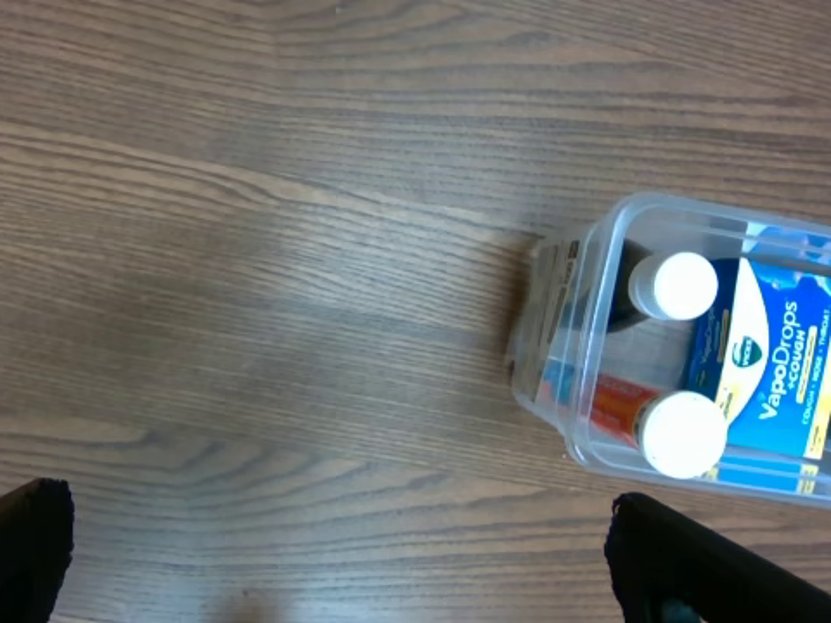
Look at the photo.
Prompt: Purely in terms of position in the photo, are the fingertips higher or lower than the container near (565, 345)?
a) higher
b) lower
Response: b

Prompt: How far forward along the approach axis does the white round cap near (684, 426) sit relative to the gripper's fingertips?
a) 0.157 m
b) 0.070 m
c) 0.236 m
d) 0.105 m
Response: d

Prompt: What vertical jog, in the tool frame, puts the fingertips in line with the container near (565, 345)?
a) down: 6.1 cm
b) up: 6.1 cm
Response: a

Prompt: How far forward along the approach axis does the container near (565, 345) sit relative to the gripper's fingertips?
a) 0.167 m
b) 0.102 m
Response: a

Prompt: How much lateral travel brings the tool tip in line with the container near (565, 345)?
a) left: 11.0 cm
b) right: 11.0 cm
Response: b

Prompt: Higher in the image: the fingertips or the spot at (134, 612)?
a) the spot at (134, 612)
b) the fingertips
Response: b

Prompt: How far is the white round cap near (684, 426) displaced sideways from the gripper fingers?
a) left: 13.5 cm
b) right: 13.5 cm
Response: b

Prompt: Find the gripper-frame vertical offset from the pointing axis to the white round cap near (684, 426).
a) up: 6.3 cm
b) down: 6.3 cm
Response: b

